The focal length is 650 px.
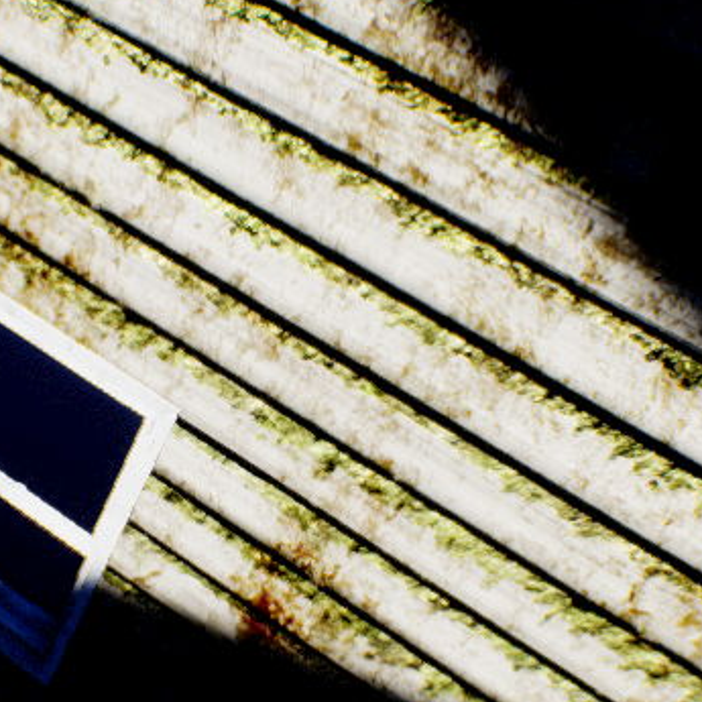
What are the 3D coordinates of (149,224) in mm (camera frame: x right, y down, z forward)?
(-663, -404, 2114)

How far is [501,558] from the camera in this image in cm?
208

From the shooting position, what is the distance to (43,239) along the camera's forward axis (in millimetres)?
2204

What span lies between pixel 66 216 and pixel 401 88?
1.14 metres

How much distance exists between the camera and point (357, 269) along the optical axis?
2.01 metres

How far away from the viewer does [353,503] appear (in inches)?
84.6

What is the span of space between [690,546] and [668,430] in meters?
0.35

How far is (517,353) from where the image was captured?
196 cm

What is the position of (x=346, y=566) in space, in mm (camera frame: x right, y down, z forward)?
(-18, 748, 2199)

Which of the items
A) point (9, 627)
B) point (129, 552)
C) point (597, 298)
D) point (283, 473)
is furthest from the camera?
point (9, 627)

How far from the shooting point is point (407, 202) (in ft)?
6.38

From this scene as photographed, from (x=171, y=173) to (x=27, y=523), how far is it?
3.81 m

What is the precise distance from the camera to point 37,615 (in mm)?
2887

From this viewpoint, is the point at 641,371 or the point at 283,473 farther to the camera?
the point at 283,473

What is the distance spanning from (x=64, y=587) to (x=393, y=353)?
143 inches

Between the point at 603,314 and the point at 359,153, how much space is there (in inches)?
31.1

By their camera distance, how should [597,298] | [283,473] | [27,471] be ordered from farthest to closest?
1. [27,471]
2. [283,473]
3. [597,298]

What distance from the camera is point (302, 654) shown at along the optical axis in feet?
7.56

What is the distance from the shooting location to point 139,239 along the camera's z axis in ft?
6.99

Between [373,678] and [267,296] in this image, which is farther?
[373,678]

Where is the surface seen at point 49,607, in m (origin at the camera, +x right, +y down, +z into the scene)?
(-2.12, 1.80, 4.12)

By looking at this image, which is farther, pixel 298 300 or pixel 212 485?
pixel 212 485

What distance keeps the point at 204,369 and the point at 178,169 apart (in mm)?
631
